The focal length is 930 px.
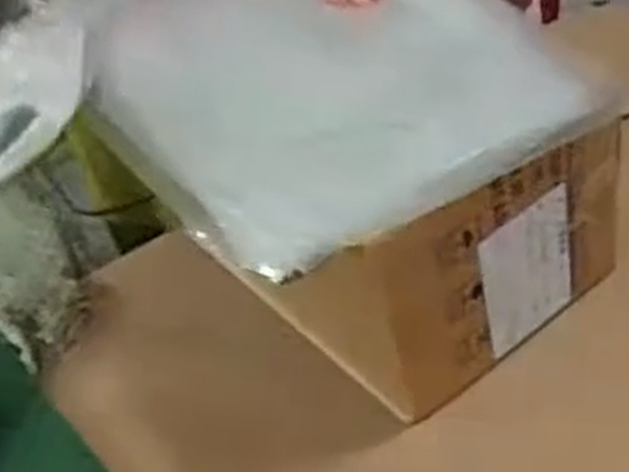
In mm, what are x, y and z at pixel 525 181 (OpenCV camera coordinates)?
(173, -47, 760)

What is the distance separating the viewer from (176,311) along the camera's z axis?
1.006 m

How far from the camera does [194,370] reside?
96.4 cm

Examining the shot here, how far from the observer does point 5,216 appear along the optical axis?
4.145 feet

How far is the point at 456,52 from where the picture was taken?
878 millimetres

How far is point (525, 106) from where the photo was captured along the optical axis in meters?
0.851

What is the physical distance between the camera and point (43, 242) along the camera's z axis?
1.245 meters

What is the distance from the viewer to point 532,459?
0.749 m

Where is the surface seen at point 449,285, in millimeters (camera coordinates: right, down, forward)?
(111, 39, 770)

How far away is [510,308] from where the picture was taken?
845 millimetres

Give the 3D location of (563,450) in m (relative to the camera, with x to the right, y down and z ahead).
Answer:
(0.203, 0.176, 0.740)

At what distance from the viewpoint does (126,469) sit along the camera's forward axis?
2.950 feet
